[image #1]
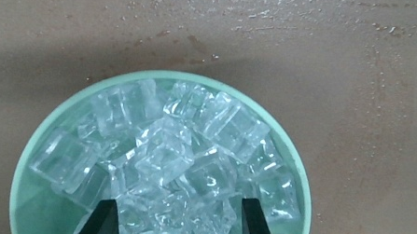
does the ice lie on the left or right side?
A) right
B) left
B
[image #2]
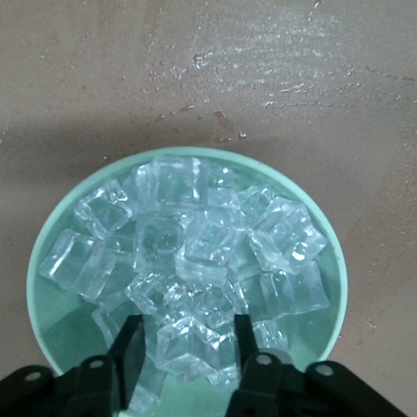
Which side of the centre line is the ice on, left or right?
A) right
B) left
A
